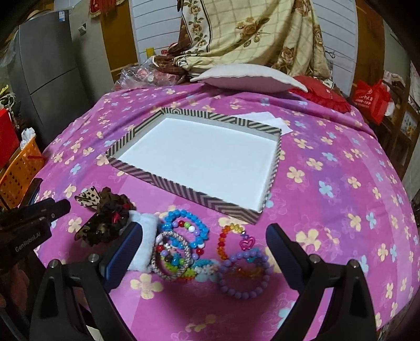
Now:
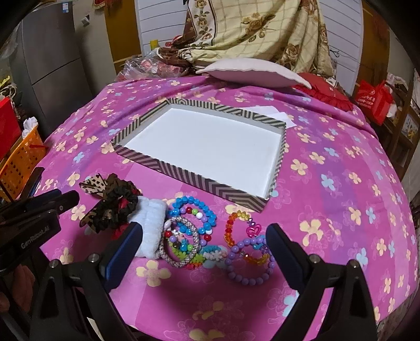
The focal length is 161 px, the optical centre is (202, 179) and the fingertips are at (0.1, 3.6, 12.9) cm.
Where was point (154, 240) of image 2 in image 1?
[146, 254]
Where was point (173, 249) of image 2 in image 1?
[165, 263]
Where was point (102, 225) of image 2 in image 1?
[96, 239]
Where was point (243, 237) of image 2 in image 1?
[236, 251]
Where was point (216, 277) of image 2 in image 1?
[208, 291]
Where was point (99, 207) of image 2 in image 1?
[92, 221]
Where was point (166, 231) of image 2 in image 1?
[157, 245]
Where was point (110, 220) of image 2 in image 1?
[103, 234]
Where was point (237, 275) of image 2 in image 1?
[229, 289]
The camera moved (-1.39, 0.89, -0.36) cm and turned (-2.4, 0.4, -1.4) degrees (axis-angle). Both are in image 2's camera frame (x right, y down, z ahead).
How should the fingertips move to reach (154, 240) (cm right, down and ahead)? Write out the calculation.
Same point in image 1: (146, 254)
Lens distortion: too large to triangulate
Estimated depth ≈ 17.3 cm
Right of the camera ≈ -5.6 cm
Down from the camera ≈ 7.1 cm
Offset = (right, down, depth) - fingertips = (-5.6, 7.1, 17.3) - (0.1, 3.6, 12.9) = (-5.7, 3.5, 4.4) cm
Would closing now pinch that exact spot? no
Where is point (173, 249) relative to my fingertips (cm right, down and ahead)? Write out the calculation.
Same point in image 1: (165, 263)
Lens distortion: too large to triangulate
Estimated depth ≈ 18.4 cm
Right of the camera ≈ -3.6 cm
Down from the camera ≈ 8.7 cm
Offset = (right, down, depth) - fingertips = (-3.6, 8.7, 18.4) - (0.1, 3.6, 12.9) = (-3.7, 5.1, 5.5) cm
Would closing now pinch that exact spot? no
